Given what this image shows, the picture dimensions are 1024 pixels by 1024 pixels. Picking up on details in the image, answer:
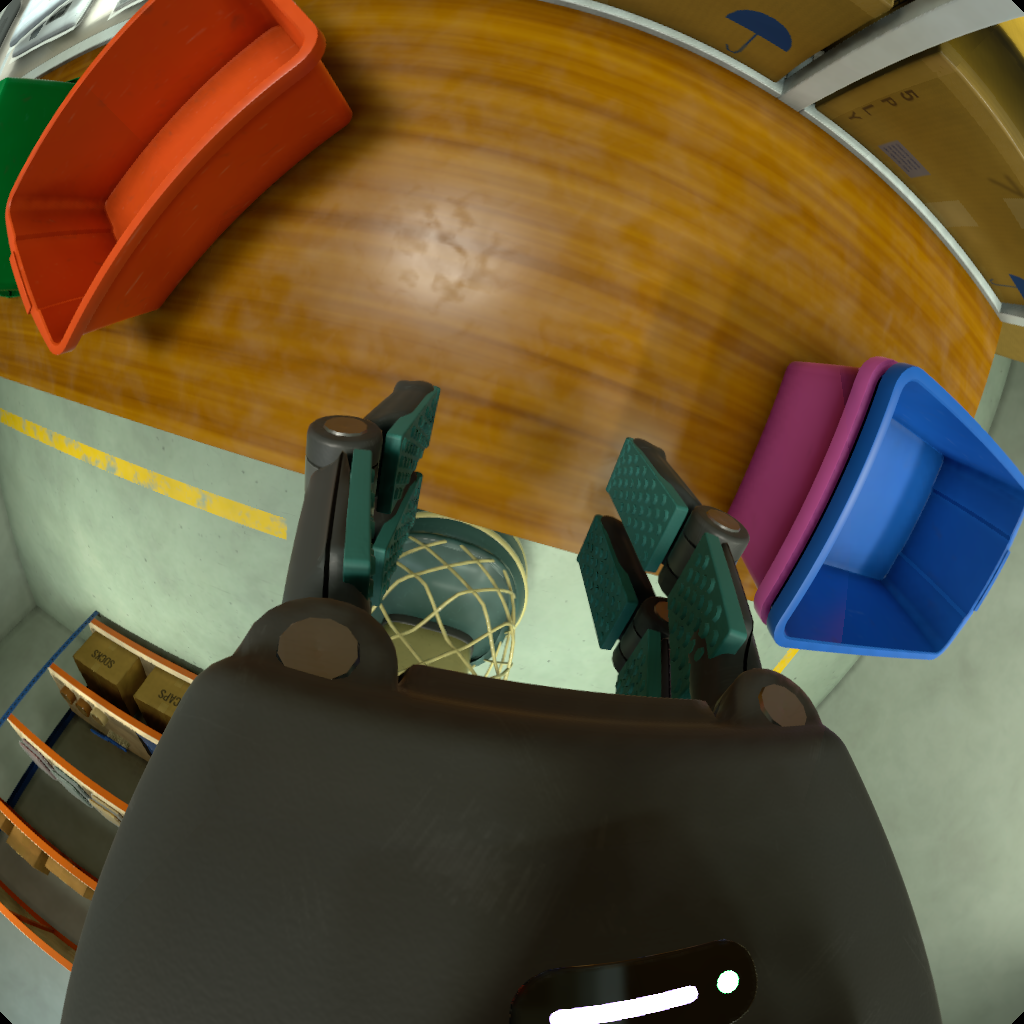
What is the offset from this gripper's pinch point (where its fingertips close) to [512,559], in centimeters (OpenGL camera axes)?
(0.0, -14.3, -113.8)

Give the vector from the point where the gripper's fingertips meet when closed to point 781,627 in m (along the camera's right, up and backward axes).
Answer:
(0.206, -0.091, -0.150)

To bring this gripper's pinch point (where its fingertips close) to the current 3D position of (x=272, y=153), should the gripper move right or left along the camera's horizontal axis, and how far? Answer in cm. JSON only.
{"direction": "left", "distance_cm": 19.8}

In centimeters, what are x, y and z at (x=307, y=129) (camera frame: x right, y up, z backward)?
(-16.8, 31.4, -22.6)

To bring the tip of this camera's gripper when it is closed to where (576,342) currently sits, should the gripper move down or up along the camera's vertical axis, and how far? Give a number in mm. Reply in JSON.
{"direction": "up", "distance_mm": 146}

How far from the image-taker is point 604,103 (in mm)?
251

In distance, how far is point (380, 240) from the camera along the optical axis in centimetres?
31.3

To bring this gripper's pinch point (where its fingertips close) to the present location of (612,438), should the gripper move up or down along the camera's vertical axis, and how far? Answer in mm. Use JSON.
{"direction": "up", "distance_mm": 66}

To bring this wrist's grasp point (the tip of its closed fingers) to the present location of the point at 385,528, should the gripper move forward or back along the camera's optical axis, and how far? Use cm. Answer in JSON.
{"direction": "back", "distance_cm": 2.0}

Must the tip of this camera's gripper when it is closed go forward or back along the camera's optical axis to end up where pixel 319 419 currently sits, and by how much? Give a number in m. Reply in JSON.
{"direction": "back", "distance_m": 0.047}

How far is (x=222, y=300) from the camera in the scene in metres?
0.328

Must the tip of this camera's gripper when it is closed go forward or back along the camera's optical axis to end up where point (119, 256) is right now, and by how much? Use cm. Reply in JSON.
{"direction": "forward", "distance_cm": 5.3}

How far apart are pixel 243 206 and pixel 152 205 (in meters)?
0.133

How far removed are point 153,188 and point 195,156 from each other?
0.797 ft

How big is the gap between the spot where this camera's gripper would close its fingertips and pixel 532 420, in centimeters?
27.1

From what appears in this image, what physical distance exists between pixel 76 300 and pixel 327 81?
1.016 feet

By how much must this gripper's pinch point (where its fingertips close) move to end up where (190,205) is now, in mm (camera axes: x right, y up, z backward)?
(-257, 241, -83)

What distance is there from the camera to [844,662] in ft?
5.745

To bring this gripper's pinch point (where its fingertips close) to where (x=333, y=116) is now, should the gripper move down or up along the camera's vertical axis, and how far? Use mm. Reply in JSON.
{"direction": "up", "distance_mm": 327}

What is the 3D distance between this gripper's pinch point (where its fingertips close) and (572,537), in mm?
318
